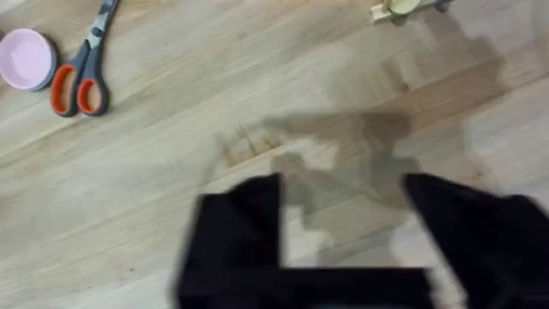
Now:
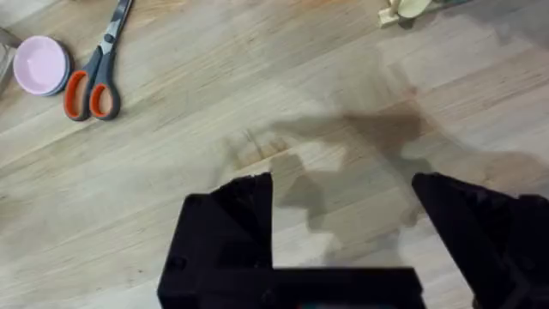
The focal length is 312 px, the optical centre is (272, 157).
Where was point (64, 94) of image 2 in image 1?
[51, 89]
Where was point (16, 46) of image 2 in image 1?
[1, 39]
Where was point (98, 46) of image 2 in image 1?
[85, 40]
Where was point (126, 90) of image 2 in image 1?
[115, 85]
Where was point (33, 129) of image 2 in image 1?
[19, 125]
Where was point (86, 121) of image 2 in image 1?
[74, 117]
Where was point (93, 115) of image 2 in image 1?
[82, 111]
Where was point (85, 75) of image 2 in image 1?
[72, 69]
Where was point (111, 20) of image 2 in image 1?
[99, 13]
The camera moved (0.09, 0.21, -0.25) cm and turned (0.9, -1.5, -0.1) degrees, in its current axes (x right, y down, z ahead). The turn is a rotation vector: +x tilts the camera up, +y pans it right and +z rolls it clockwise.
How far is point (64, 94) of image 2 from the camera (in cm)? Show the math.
Match in image 1: (51, 89)
Lens distortion: small
Without the rotation = (51, 89) rotated by (-0.9, 1.5, 0.1) degrees = (64, 95)
Disparity in y = 95 - 94 = 1 px, too small to triangulate
Depth: about 42.3 cm
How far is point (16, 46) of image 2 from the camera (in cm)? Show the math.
Match in image 1: (1, 39)
Lens distortion: small
Without the rotation = (1, 39) rotated by (-0.9, 1.5, 0.1) degrees = (17, 47)
Disparity in x = 17 - 16 = 1 px, too small to triangulate
Depth: about 44.1 cm
